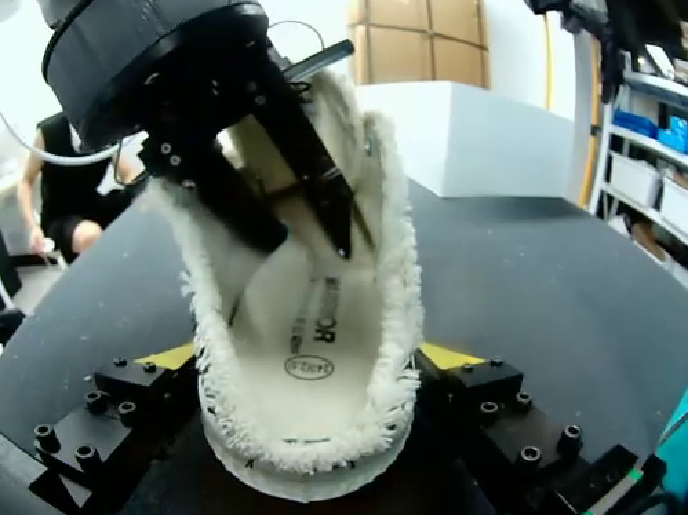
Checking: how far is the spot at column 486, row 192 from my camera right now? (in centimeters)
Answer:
Approximately 36.2 cm.
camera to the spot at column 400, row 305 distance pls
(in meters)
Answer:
0.097 m, roughly.
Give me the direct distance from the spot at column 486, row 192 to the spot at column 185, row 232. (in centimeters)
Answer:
About 37.1 cm, straight-line.
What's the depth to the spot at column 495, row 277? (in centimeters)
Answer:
It's 19.4 cm away.
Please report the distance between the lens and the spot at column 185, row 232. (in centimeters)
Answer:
It's about 11.2 cm away.
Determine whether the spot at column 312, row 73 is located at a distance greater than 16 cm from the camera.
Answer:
no
